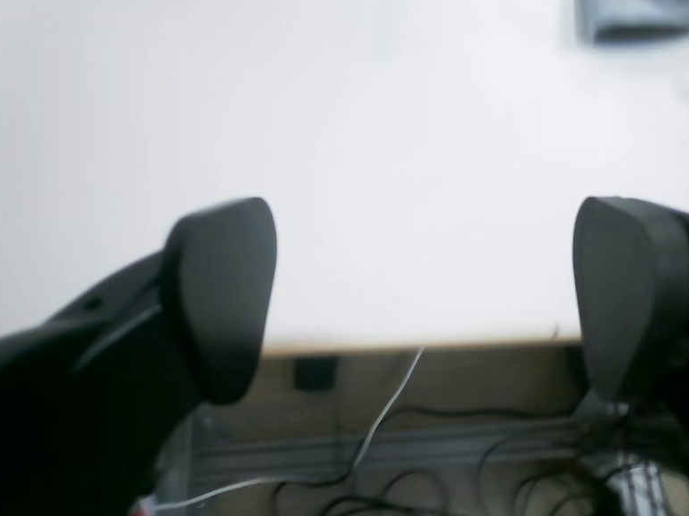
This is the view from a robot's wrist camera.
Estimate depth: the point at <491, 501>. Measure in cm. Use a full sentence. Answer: The range from the camera to the point at <491, 501> is 81.5 cm.
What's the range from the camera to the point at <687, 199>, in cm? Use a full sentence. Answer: The point at <687, 199> lies at roughly 17.1 cm from the camera.
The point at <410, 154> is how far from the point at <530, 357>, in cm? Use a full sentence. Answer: The point at <530, 357> and the point at <410, 154> sit about 75.0 cm from each other.
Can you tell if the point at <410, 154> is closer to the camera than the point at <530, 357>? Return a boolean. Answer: true
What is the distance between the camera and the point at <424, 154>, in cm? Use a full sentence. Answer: The point at <424, 154> appears at a camera distance of 21.3 cm.
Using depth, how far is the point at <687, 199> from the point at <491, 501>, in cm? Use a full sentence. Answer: distance from the point at <687, 199> to the point at <491, 501> is roughly 79.7 cm
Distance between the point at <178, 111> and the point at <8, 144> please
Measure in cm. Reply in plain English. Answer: Straight-line distance, the point at <178, 111> to the point at <8, 144>: 9.6 cm.
